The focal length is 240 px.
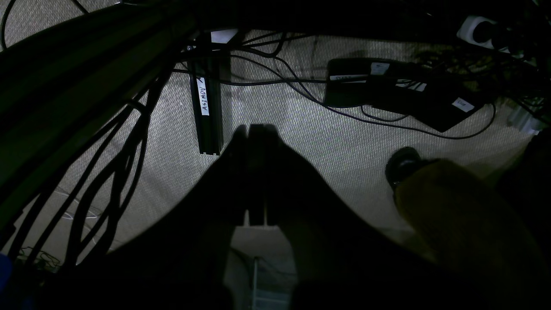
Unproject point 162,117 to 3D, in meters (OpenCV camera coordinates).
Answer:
(-0.333, -0.112, 0.696)

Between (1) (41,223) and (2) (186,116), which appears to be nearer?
(2) (186,116)

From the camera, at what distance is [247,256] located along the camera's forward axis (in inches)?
49.68

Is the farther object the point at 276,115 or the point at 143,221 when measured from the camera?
the point at 143,221

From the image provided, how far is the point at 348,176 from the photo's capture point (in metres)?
0.848

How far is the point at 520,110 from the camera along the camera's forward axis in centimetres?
62.9

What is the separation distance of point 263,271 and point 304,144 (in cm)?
97.9

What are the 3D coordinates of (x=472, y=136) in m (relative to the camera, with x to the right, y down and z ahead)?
(0.602, -0.058, 0.715)

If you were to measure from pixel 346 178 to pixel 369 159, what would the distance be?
4.35 inches

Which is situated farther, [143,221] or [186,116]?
[143,221]

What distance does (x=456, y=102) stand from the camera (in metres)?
0.611

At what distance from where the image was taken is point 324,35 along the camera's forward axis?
1.692ft

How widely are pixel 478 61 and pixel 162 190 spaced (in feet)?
3.411

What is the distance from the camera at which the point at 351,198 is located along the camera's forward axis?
92.9cm

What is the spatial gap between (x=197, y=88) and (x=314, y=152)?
1.320ft

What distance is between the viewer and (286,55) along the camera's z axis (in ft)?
1.882

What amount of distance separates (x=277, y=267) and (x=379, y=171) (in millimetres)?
857

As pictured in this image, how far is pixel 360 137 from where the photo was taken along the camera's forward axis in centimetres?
73.1

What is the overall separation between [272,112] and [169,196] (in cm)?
56.0

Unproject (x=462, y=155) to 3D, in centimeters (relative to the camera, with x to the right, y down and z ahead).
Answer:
(60.9, 0.1, 76.6)

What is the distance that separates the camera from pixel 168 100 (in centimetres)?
65.9
